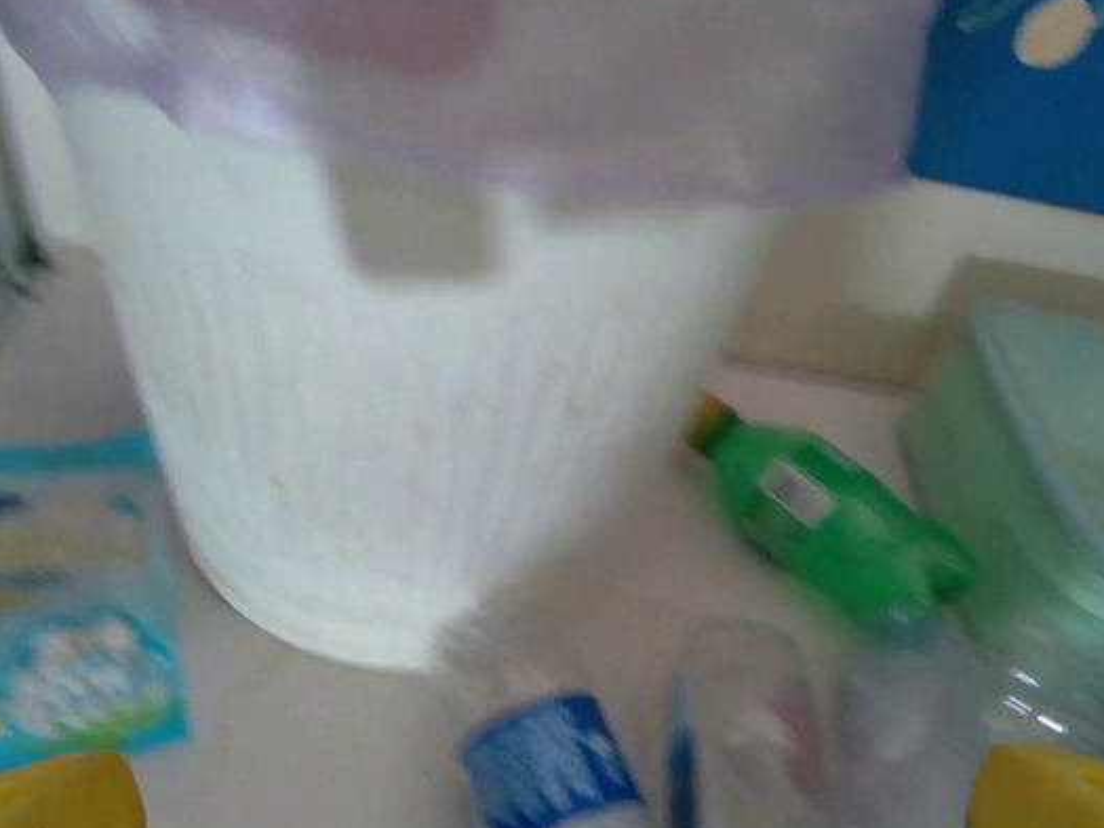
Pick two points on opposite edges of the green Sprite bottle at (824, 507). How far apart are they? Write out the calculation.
Physical span ≈ 5.9 cm
Edge pixels: (780, 564), (857, 466)
Span in pixels = √((857 - 780)² + (564 - 466)²) = 125 px
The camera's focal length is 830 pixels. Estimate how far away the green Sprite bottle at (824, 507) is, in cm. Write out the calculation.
Depth = focal length × physical span / span in pixels = 830 × 5.9 / 125 = 39.2 cm
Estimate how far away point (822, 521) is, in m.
0.383
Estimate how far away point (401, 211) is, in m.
0.180
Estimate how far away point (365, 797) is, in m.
0.306
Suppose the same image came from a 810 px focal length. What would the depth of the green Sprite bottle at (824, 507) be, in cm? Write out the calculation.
Depth = focal length × physical span / span in pixels = 810 × 5.9 / 125 = 38.2 cm
